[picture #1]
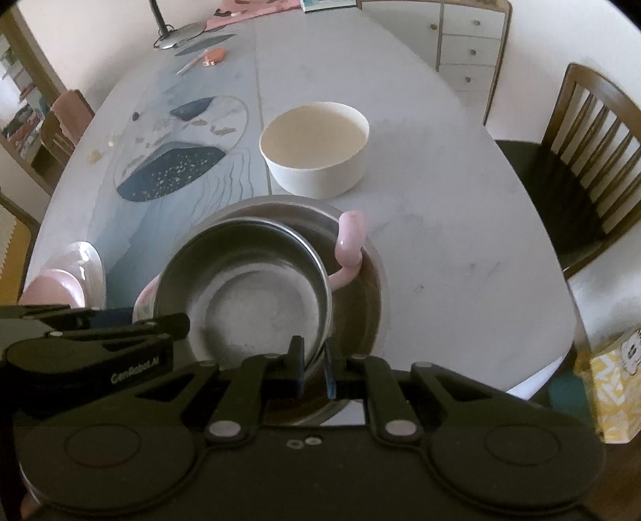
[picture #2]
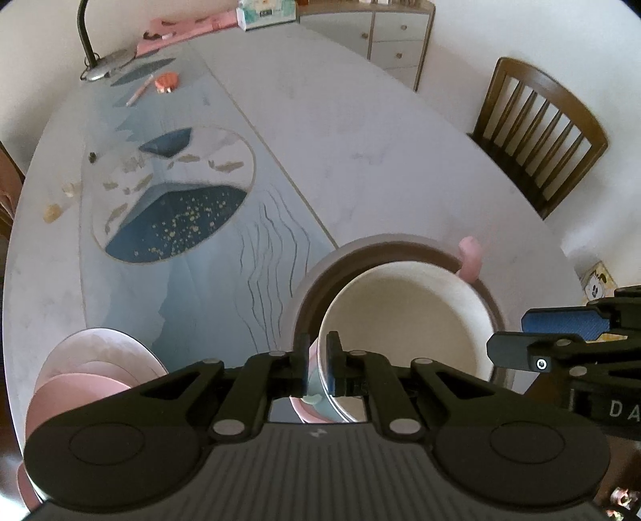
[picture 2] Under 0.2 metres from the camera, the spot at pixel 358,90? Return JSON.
{"estimate": false}
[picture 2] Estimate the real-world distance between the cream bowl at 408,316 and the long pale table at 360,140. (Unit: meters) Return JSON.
{"estimate_m": 0.301}
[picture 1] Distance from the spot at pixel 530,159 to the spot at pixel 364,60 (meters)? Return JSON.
{"estimate_m": 0.631}
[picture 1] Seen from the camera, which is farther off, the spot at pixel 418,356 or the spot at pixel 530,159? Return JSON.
{"estimate": "spot at pixel 530,159"}
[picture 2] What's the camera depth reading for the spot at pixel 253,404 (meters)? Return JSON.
{"estimate_m": 0.069}
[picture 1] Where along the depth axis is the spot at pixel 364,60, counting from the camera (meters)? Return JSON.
{"estimate_m": 0.443}
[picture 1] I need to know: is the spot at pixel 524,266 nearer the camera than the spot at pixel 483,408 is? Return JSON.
{"estimate": false}
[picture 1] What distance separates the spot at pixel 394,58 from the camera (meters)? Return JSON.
{"estimate_m": 0.438}
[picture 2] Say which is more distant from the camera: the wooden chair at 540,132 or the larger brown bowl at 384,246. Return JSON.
{"estimate": "wooden chair"}
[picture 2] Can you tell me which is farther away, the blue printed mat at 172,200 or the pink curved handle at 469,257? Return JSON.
{"estimate": "blue printed mat"}
